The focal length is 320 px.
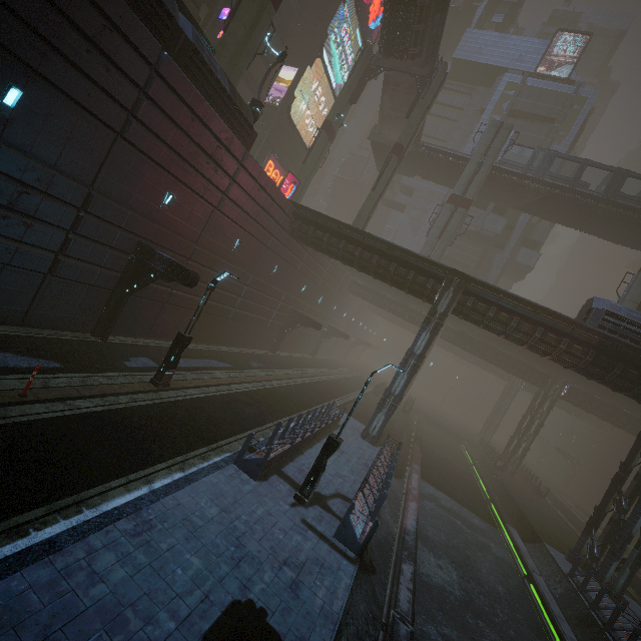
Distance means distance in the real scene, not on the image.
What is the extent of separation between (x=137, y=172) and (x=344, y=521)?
15.5 metres

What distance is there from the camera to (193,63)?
13883 millimetres

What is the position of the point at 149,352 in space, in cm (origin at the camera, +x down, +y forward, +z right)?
(163, 1652, -880)

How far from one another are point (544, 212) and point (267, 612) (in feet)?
132

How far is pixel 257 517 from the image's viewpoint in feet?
30.2

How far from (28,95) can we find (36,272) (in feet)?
19.3

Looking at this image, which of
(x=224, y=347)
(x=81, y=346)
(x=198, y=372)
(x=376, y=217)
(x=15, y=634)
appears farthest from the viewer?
(x=376, y=217)

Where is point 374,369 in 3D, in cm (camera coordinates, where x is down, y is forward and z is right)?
(1113, 7344, 1228)

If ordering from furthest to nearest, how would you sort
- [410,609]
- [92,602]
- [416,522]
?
1. [416,522]
2. [410,609]
3. [92,602]

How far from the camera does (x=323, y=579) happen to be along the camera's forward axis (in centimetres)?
830

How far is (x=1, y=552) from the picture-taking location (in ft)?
17.6

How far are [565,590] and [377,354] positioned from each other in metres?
63.4

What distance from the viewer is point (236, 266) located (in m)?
22.3

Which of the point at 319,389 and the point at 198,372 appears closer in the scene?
the point at 198,372

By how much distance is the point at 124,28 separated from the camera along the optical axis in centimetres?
1077

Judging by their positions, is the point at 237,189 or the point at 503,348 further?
the point at 503,348

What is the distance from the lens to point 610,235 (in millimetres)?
31734

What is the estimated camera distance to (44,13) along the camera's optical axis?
9.12m

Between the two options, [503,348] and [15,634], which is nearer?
[15,634]

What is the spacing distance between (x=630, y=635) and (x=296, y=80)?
43537mm

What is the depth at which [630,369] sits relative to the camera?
1720cm

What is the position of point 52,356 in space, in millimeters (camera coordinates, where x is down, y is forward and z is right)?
(1291, 11633, -9724)

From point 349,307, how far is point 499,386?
43897mm
